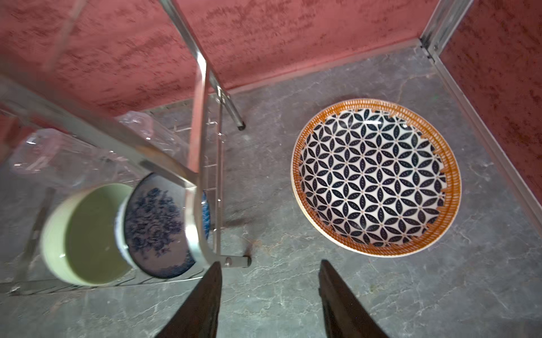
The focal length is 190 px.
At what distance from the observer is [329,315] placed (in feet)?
0.263

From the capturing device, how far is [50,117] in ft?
0.271

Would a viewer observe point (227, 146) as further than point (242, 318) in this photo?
Yes

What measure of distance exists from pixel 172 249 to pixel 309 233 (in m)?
0.190

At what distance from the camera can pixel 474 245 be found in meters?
0.238

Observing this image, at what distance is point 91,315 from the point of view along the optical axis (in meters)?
0.307

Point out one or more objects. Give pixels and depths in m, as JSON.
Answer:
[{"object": "patterned plate", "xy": [375, 178], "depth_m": 0.274}]

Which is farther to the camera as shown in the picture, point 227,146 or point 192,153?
point 227,146

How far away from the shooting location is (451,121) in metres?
0.299

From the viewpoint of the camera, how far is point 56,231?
0.623ft

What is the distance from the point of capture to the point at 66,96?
84mm

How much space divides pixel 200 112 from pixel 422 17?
451 mm

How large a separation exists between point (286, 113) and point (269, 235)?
21.4 centimetres

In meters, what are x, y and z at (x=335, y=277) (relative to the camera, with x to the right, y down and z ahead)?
(0.028, 0.044, 0.080)

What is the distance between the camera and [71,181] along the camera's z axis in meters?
0.290

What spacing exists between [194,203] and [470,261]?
331 mm

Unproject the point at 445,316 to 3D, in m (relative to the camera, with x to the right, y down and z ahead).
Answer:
(0.206, 0.165, 0.220)

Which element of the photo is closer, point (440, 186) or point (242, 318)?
point (440, 186)
